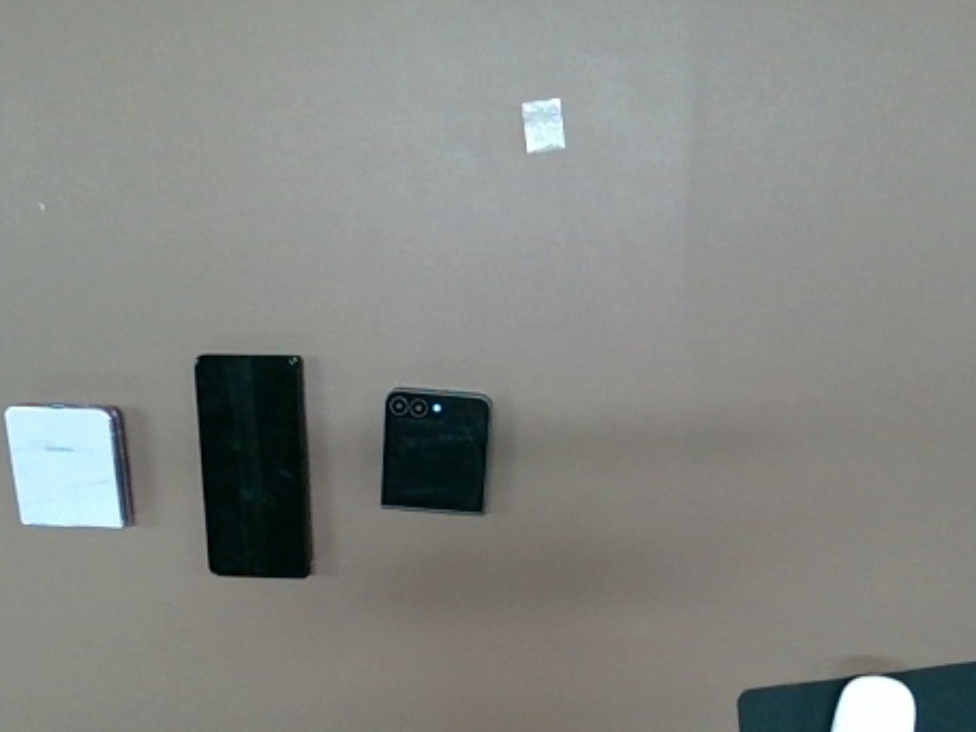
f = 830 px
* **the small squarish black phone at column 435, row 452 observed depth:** 57.3 cm
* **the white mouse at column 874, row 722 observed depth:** 60.5 cm
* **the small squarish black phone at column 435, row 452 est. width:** 7.1 cm
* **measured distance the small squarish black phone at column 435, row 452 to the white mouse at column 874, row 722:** 37.5 cm
